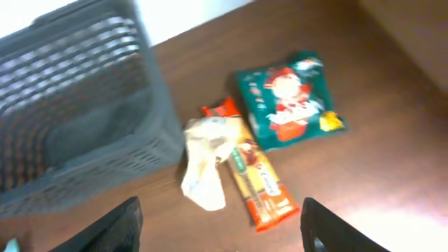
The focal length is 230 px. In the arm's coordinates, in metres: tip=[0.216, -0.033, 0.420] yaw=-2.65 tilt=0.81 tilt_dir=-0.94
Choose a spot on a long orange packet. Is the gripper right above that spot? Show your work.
Long orange packet: at (260, 183)
Going straight down, the gripper lands at: (250, 212)
Error right in the picture ≈ 0.024 m
Error up in the picture ≈ 0.058 m
Picture right, in the arm's axes = (cos(yaw), sin(yaw)) = (cos(-2.65), sin(-2.65)) = (-0.882, -0.472)
Picture up, in the arm's axes = (-sin(yaw), cos(yaw)) = (0.472, -0.882)
Move = error right × picture right + error up × picture up = 0.024 × (-0.882, -0.472) + 0.058 × (0.472, -0.882) = (0.006, -0.062) m
Goal = tip + move = (0.216, -0.033) + (0.006, -0.062) = (0.222, -0.095) m
Length of the move = √(0.006² + (-0.062)²) = 0.062 m
Lined up (within 0.02 m)? 0.062 ≥ 0.02, so no
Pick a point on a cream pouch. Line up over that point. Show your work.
Cream pouch: at (206, 157)
Going straight down, the gripper lands at: (250, 212)
Error right in the picture ≈ -0.089 m
Error up in the picture ≈ 0.111 m
Picture right, in the arm's axes = (cos(yaw), sin(yaw)) = (cos(-2.65), sin(-2.65)) = (-0.882, -0.472)
Picture up, in the arm's axes = (-sin(yaw), cos(yaw)) = (0.472, -0.882)
Move = error right × picture right + error up × picture up = -0.089 × (-0.882, -0.472) + 0.111 × (0.472, -0.882) = (0.131, -0.056) m
Goal = tip + move = (0.216, -0.033) + (0.131, -0.056) = (0.347, -0.089) m
Length of the move = √(0.131² + (-0.056)²) = 0.142 m
Already lined up (within 0.02 m)? 0.142 ≥ 0.02, so no
